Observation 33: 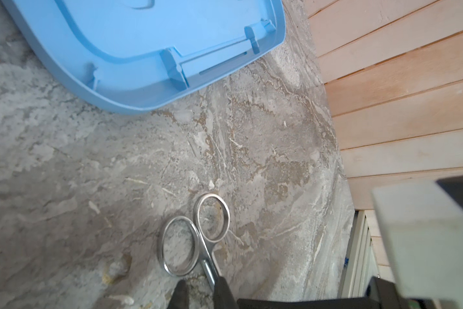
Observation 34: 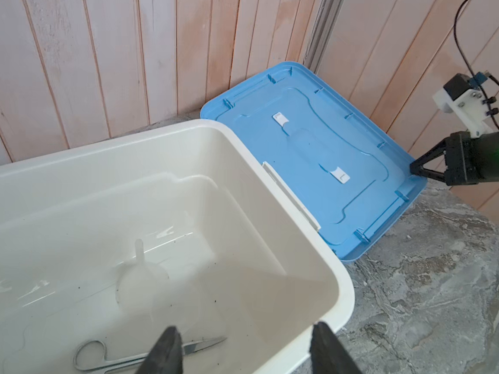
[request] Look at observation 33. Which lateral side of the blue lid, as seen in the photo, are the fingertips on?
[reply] right
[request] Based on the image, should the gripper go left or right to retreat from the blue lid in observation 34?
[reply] left
